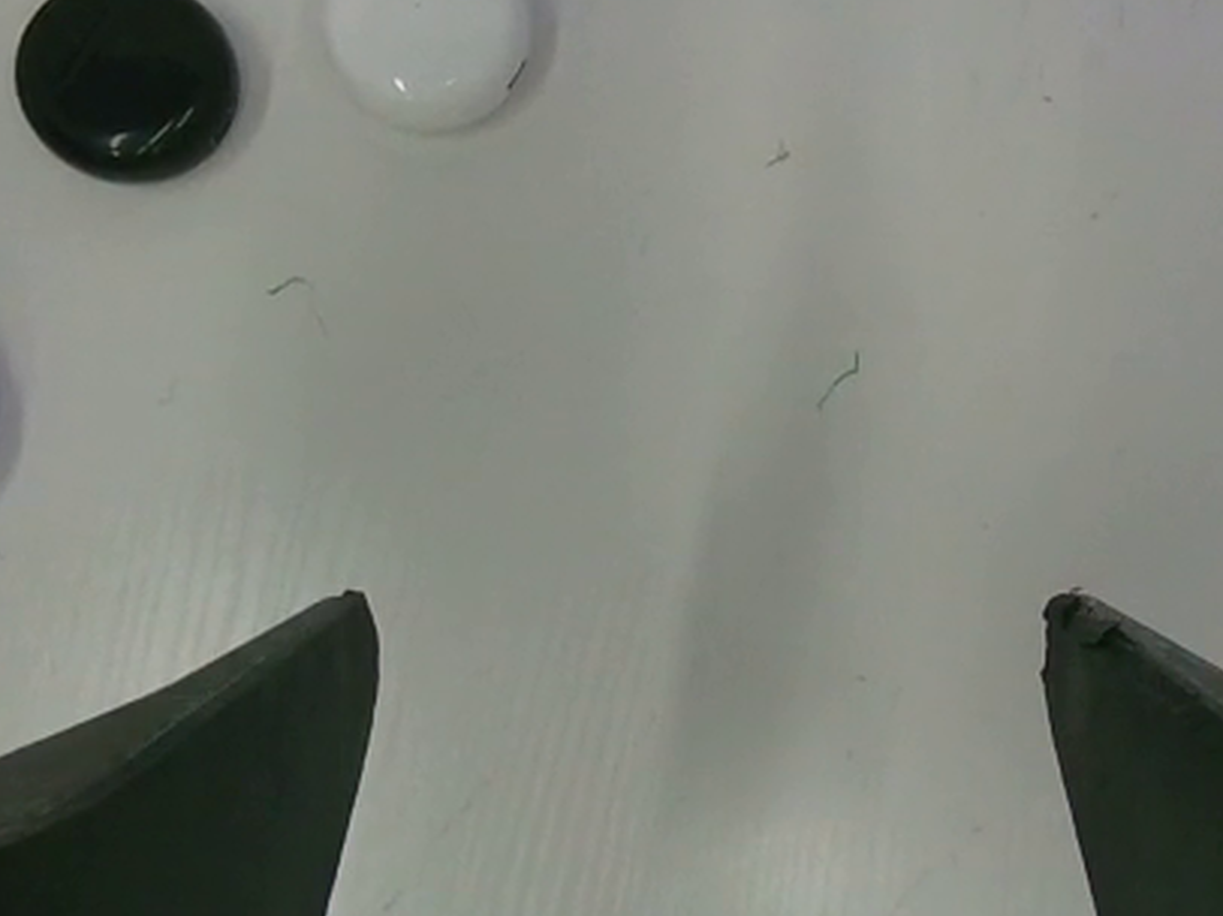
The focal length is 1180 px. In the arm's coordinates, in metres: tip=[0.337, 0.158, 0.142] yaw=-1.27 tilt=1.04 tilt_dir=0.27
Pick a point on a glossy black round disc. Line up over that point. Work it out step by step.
Glossy black round disc: at (125, 67)
Where the gripper would land: (683, 637)
Offset right in the image ~ -0.129 m
Offset up in the image ~ 0.128 m
Image right, in the arm's axes = (cos(yaw), sin(yaw)) = (cos(-1.27), sin(-1.27)) = (0.296, -0.955)
Image up, in the arm's axes = (-sin(yaw), cos(yaw)) = (0.955, 0.296)
Move = offset right * image right + offset up * image up = -0.129 * (0.296, -0.955) + 0.128 * (0.955, 0.296) = (0.084, 0.161) m
New position = tip + move = (0.337, 0.158) + (0.084, 0.161) = (0.421, 0.319) m
Distance to move = sqrt(0.084**2 + 0.161**2) = 0.182 m
Lined up before the move (within 0.02 m)? 0.182 >= 0.02, so no
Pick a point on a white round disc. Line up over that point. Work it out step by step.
White round disc: at (432, 28)
Where the gripper would land: (683, 637)
Offset right in the image ~ -0.060 m
Offset up in the image ~ 0.139 m
Image right, in the arm's axes = (cos(yaw), sin(yaw)) = (cos(-1.27), sin(-1.27)) = (0.296, -0.955)
Image up, in the arm's axes = (-sin(yaw), cos(yaw)) = (0.955, 0.296)
Move = offset right * image right + offset up * image up = -0.060 * (0.296, -0.955) + 0.139 * (0.955, 0.296) = (0.115, 0.098) m
New position = tip + move = (0.337, 0.158) + (0.115, 0.098) = (0.452, 0.256) m
Distance to move = sqrt(0.115**2 + 0.098**2) = 0.151 m
Lined up before the move (within 0.02 m)? 0.151 >= 0.02, so no
